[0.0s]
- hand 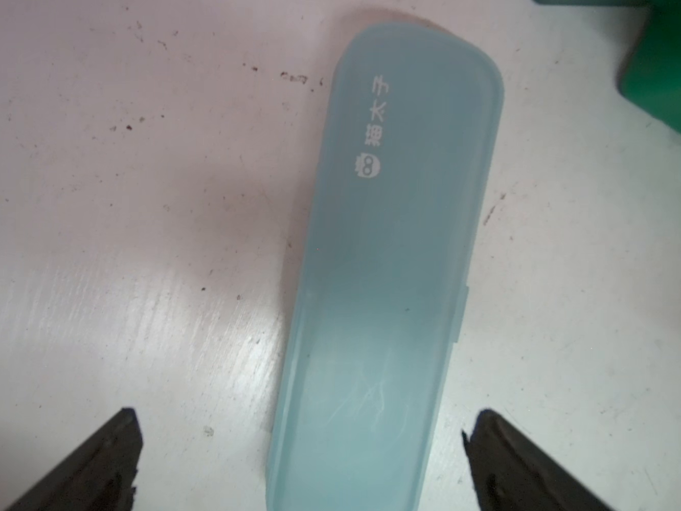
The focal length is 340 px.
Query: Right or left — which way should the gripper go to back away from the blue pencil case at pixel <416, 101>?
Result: left
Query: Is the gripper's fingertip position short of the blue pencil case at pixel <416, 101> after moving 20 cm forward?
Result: no
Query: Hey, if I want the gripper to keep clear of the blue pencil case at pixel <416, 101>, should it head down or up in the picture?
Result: down
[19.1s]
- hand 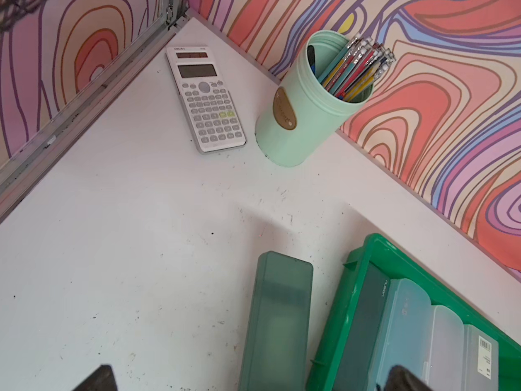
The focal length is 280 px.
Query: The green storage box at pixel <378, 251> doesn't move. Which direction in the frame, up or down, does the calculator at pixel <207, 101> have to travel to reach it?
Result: down
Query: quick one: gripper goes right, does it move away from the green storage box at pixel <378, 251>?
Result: no
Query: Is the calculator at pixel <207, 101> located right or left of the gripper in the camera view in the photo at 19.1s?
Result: left
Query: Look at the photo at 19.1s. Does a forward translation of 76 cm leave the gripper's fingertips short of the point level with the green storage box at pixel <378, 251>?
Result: no
